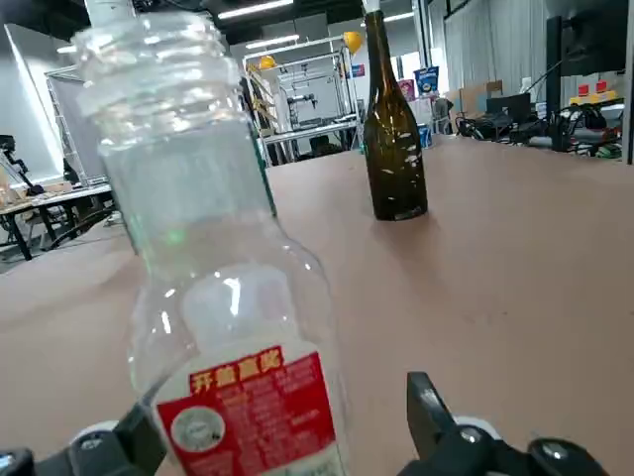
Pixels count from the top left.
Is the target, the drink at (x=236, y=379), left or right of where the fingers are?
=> left
